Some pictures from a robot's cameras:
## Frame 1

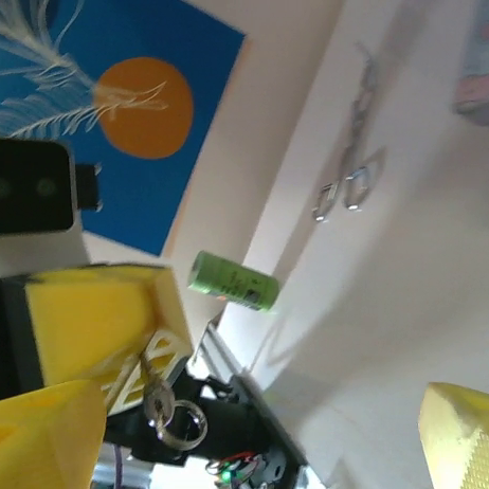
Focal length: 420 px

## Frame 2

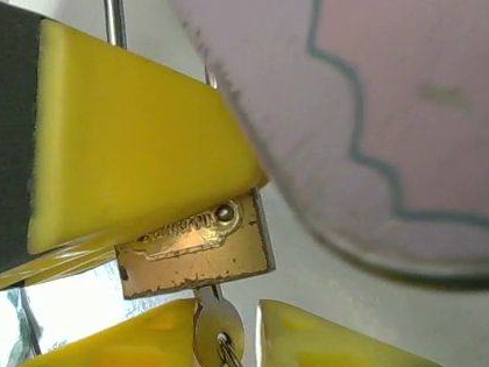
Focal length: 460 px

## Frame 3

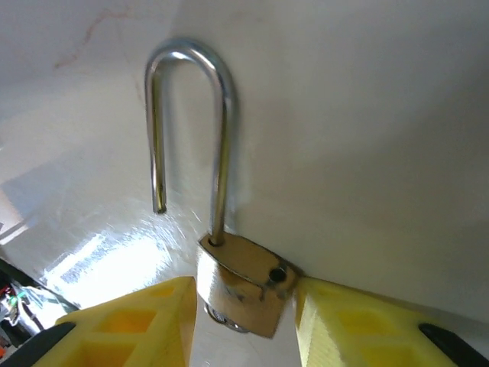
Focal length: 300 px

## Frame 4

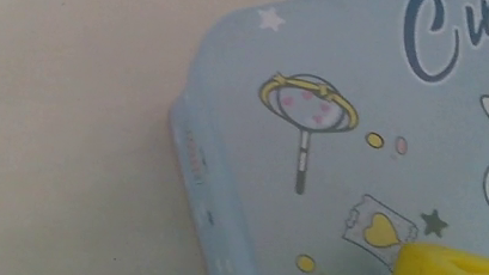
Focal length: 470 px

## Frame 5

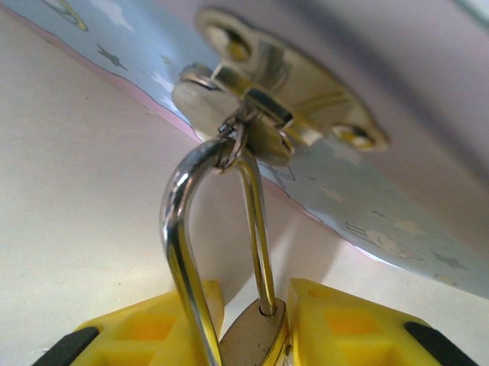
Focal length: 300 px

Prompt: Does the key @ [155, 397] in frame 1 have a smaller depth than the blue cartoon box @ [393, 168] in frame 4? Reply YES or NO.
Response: NO

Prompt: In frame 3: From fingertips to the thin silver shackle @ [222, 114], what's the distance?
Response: approx. 5.5 centimeters

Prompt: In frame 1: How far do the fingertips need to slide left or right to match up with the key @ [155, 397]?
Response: left: 3.2 centimeters

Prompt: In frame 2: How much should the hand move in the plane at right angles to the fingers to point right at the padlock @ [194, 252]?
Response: left: 0.7 centimeters, up: 1.8 centimeters

